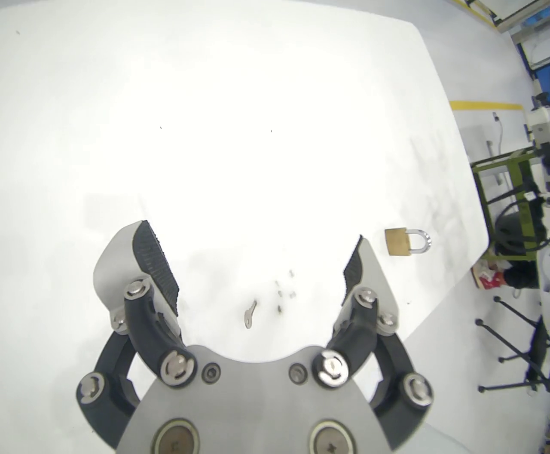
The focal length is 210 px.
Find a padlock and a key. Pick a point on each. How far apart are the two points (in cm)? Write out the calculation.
Padlock: at (396, 243), depth ≈ 32.0 cm
Key: at (249, 314), depth ≈ 23.3 cm
Offset in the image plane ≈ 24.1 cm
Depth offset = 32.0 − 23.3 = 8.7 cm
Distance = √(offset in the image plane² + depth offset²) = √(24.1² + 8.7²) = 25.6 cm
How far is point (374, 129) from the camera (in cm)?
34.7
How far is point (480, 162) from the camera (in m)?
1.371
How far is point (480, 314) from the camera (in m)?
1.670
